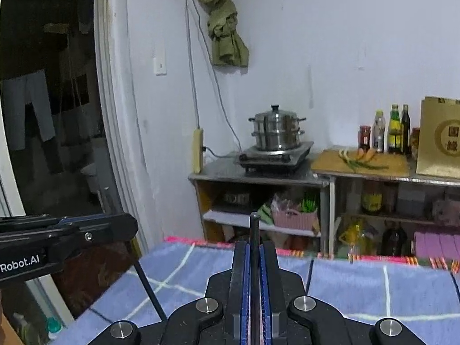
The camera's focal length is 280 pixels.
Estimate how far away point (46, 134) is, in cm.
210.2
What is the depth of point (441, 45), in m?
1.091
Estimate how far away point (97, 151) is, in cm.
179.9
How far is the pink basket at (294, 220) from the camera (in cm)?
141.3
